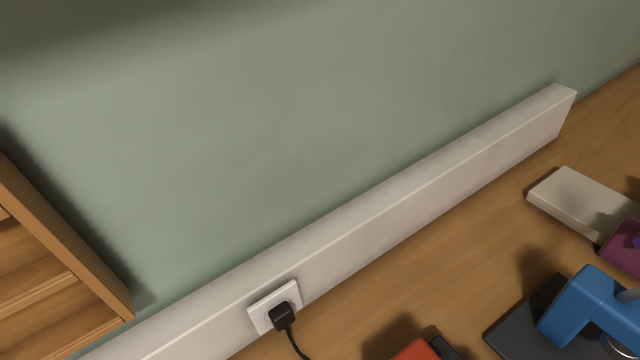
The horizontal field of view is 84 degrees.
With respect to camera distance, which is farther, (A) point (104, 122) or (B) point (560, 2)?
(B) point (560, 2)

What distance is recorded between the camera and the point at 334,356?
0.578m

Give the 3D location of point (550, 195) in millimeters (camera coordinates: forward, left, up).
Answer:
(733, -477, -32)

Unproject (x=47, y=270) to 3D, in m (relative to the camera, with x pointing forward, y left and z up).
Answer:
(0.358, 0.275, -0.091)

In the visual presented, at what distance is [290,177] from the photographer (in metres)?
0.524

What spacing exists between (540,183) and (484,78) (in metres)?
0.269

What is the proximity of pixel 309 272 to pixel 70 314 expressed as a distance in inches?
12.76

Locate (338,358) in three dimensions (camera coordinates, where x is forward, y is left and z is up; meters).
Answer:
(0.575, -0.030, -0.290)

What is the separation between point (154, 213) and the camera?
0.426 m

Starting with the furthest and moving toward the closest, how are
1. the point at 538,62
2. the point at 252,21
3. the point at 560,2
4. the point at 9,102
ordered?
the point at 538,62 > the point at 560,2 > the point at 252,21 > the point at 9,102

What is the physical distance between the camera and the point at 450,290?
64.1cm

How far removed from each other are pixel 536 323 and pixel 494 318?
6.1 centimetres

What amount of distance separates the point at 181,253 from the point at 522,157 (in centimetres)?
78.0

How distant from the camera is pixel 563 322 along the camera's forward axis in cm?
50.7

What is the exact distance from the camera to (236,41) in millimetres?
368

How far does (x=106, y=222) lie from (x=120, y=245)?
4.1 cm

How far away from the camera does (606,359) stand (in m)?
0.524

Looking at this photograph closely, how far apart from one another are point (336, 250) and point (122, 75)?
1.319 feet

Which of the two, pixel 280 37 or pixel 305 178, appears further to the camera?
pixel 305 178

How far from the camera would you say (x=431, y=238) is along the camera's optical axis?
0.725 m

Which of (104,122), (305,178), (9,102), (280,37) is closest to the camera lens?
(9,102)

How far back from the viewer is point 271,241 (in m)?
0.582

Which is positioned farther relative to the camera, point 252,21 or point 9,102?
point 252,21
